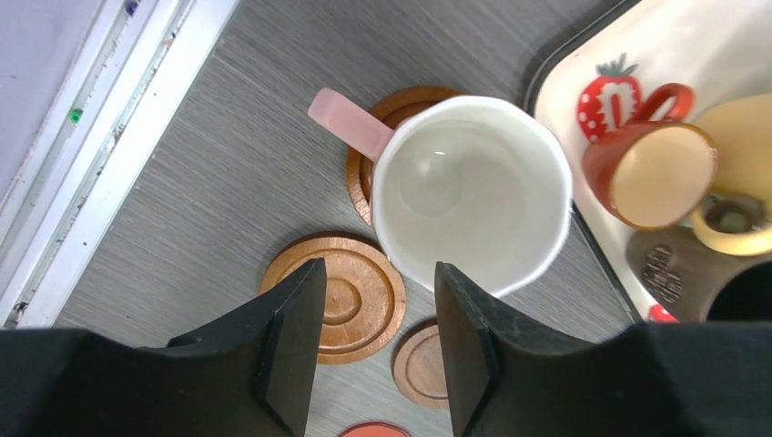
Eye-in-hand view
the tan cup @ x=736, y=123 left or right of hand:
Right
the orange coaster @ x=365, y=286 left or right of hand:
Left
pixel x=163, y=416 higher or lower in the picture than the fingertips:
Lower
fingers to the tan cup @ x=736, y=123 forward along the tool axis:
11.5 cm
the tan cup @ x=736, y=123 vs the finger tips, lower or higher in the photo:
Higher
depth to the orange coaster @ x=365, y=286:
29.1 cm
